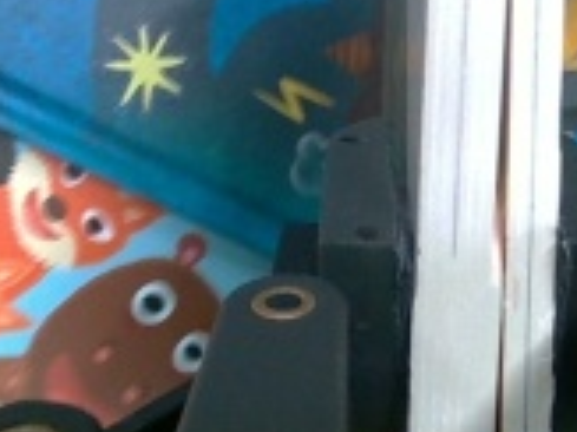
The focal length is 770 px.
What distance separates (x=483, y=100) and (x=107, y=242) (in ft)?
0.397

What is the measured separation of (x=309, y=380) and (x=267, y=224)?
0.122 m

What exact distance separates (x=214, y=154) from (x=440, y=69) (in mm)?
106

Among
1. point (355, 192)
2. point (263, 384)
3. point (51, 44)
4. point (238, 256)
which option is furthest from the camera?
point (238, 256)

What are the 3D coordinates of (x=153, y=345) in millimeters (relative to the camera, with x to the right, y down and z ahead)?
(-31, 30, 188)

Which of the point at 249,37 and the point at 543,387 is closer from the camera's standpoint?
the point at 543,387

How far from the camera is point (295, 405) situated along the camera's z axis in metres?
0.063

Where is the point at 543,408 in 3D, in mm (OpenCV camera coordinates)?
(27, 21, 81)

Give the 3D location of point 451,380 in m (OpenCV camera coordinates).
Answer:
(0.017, 0.017, 0.081)

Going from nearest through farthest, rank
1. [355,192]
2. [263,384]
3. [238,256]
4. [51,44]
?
[263,384] → [355,192] → [51,44] → [238,256]

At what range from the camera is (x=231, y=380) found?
0.219 feet

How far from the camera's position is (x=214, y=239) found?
0.191 meters

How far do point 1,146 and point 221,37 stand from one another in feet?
0.174

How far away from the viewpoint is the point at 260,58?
7.14 inches

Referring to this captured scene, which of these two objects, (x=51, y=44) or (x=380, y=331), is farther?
(x=51, y=44)

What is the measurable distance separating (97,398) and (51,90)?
0.071 m

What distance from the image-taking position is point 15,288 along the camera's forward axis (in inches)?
6.91

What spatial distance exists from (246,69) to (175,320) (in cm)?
6.2

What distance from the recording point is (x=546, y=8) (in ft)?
0.256

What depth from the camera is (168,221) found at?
0.186 m

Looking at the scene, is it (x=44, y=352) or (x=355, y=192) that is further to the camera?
(x=44, y=352)

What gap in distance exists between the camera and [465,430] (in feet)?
0.267

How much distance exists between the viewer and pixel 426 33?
3.12 inches
